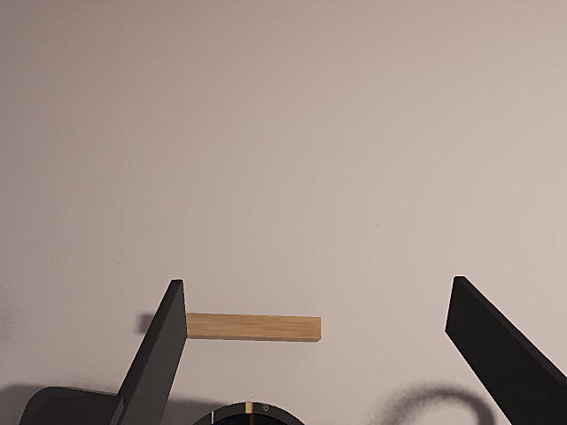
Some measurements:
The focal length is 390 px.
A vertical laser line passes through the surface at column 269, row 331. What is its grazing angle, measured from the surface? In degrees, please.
90 deg
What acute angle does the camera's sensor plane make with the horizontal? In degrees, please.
25 deg
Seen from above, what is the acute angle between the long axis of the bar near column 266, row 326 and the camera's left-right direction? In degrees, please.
1 deg
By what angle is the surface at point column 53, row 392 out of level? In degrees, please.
0 deg
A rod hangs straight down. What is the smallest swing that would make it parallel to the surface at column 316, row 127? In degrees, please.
90 deg
